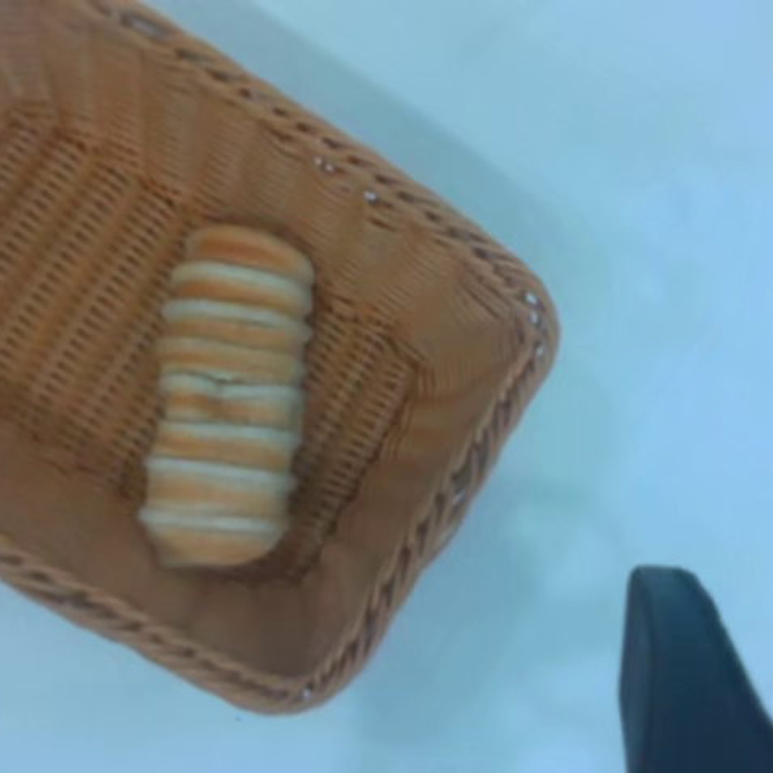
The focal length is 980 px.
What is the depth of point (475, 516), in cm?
46.3
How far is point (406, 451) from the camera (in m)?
0.432
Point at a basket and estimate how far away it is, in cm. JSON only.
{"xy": [76, 132], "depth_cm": 44.3}
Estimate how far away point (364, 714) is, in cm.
44.7
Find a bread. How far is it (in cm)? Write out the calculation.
Pixel: (237, 330)
Opposite edges: (211, 565), (244, 228)
Apparent span = sqrt((244 - 211)^2 + (565 - 228)^2) = 339 px
Physical span ≈ 14.0 cm
Depth = focal length * physical span / apparent span = 980 * 14.0 / 339 = 40.5 cm
